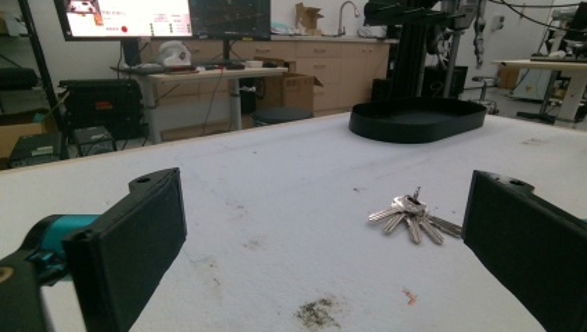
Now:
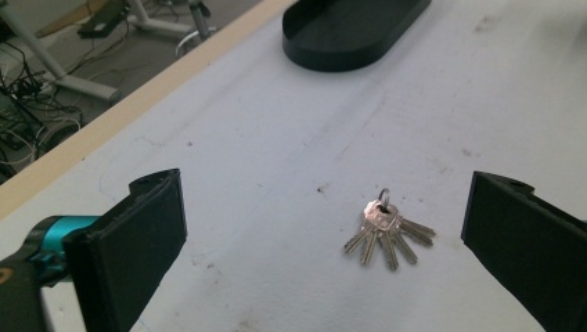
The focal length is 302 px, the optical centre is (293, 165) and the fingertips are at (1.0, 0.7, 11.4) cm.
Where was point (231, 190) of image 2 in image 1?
[278, 177]
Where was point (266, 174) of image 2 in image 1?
[311, 175]
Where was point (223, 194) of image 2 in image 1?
[270, 177]
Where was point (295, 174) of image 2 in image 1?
[336, 179]
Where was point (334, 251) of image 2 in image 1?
[358, 223]
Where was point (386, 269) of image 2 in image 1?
[410, 242]
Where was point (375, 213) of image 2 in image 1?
[405, 201]
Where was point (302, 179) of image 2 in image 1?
[342, 182]
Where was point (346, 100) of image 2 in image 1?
[395, 155]
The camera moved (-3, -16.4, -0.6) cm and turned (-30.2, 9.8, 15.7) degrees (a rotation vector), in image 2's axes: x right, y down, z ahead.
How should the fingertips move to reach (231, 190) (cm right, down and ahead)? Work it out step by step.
In image 1: (278, 177)
Lens distortion: small
Without the rotation = (278, 177) rotated by (30.2, -9.8, -15.7) degrees = (199, 18)
Parallax in y = 18 − 190 = -172 px
Pixels from centre = 18 − 165 = -147 px
Depth = (focal length × move down − pixels from centre × move ahead) / parallax = (302 × (-16.4) − (-147) × (-0.6)) / (-172) = (-4952.8 − 88.2) / (-172) = -5041 / (-172) = 29.3 cm
Right of the camera = (x − centre x) × depth / focal length = (231 − 293) × 29.3 / 302 = -6.0 cm
Down from the camera = (y − centre y) × depth / focal length = (190 − 165) × 29.3 / 302 = 2.4 cm
From the fingertips = (right, down, depth) − fingertips = (-6.0, 2.4, 29.3) − (1.0, 0.7, 11.4) = (-7.0, 1.7, 17.9) cm
If I closed now, would that point be between the fingertips? no
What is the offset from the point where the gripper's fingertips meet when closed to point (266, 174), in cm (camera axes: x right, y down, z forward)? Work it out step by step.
In image 1: (311, 175)
Lens distortion: small
Without the rotation = (311, 175) rotated by (30.2, -9.8, -15.7) degrees = (235, 5)
Parallax in y = 5 − 174 = -169 px
Pixels from centre = 5 − 165 = -160 px
Depth = (focal length × move down − pixels from centre × move ahead) / parallax = (302 × (-16.4) − (-160) × (-0.6)) / (-169) = (-4952.8 − 96) / (-169) = -5048.8 / (-169) = 29.9 cm
Right of the camera = (x − centre x) × depth / focal length = (266 − 293) × 29.9 / 302 = -2.7 cm
Down from the camera = (y − centre y) × depth / focal length = (174 − 165) × 29.9 / 302 = 0.9 cm
From the fingertips = (right, down, depth) − fingertips = (-2.7, 0.9, 29.9) − (1.0, 0.7, 11.4) = (-3.7, 0.2, 18.5) cm
If I closed now, would that point be between the fingertips? no
